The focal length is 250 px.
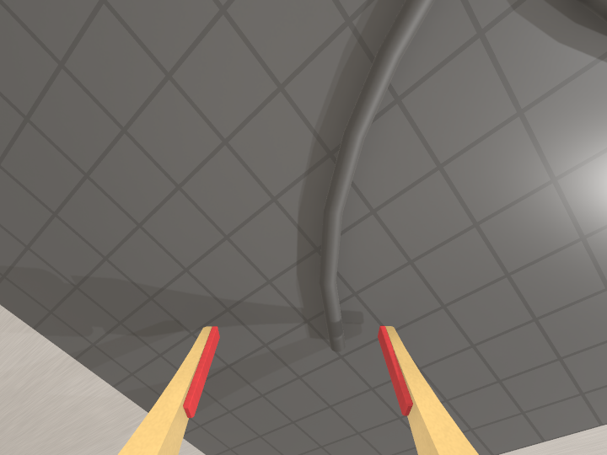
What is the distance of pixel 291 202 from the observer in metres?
0.091

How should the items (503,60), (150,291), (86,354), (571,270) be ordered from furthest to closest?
(86,354) > (150,291) > (571,270) > (503,60)

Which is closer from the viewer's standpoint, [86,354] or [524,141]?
[524,141]

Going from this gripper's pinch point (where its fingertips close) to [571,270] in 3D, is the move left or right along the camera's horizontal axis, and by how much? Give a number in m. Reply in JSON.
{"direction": "right", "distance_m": 0.099}

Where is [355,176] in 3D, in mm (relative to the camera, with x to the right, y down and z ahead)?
(18, -17, 85)

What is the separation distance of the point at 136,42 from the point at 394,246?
0.108 m

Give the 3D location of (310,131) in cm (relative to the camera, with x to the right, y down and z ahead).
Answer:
(0.2, -3.1, 8.1)

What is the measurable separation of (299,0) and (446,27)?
0.041 metres

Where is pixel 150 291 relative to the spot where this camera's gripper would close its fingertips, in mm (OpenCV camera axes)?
(-67, -13, 12)

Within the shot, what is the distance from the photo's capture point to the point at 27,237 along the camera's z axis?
0.108 meters

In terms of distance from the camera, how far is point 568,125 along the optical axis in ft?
0.244

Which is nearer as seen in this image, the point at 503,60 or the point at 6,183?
the point at 503,60

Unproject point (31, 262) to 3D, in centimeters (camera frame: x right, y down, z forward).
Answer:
(-12.2, 1.6, 11.3)

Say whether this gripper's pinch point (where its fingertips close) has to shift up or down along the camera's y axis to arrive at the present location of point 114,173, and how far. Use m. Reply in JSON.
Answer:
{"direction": "up", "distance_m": 0.062}

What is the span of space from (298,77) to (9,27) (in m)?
0.092

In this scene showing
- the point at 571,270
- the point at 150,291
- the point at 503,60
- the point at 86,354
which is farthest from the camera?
the point at 86,354

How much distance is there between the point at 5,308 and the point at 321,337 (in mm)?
160

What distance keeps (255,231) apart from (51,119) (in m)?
0.081

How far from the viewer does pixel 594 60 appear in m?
0.068

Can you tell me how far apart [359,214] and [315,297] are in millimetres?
41

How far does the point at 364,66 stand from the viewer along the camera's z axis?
0.073 meters

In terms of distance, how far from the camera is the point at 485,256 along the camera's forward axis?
92 mm

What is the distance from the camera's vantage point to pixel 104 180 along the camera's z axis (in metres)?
0.095

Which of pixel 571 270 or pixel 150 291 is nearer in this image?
pixel 571 270

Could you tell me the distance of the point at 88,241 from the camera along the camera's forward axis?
10.6 cm

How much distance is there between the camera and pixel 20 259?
0.113 meters

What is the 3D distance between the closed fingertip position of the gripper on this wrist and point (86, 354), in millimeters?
121
